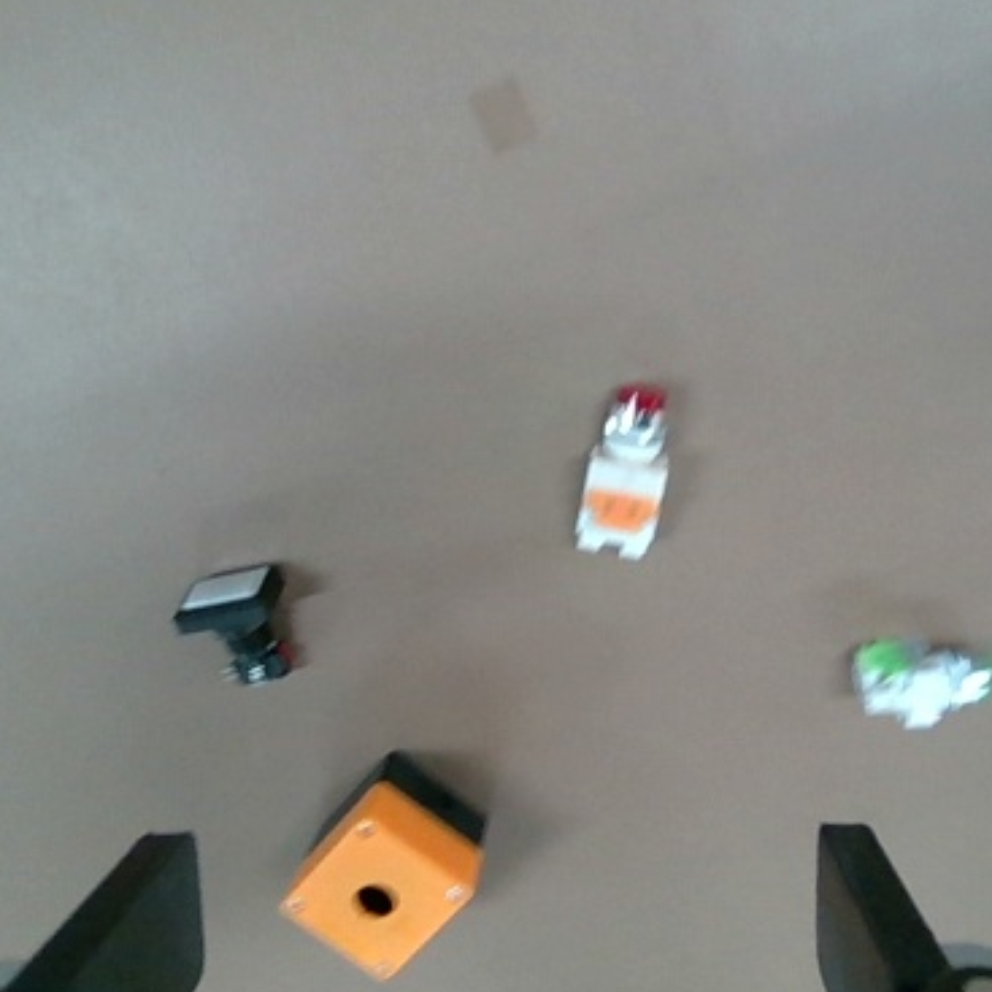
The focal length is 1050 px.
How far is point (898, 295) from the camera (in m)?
0.496
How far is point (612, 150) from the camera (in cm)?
48.3
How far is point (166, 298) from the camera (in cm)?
51.7
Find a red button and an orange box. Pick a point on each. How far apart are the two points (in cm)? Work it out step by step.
Red button: pixel (628, 477), depth: about 50.1 cm
Orange box: pixel (379, 871), depth: about 53.8 cm
Offset across the image: about 24.0 cm
Depth offset = 53.8 - 50.1 = 3.7 cm
Straight-line distance = sqrt(offset across the image^2 + depth offset^2) = sqrt(24.0^2 + 3.7^2) = 24.3 cm
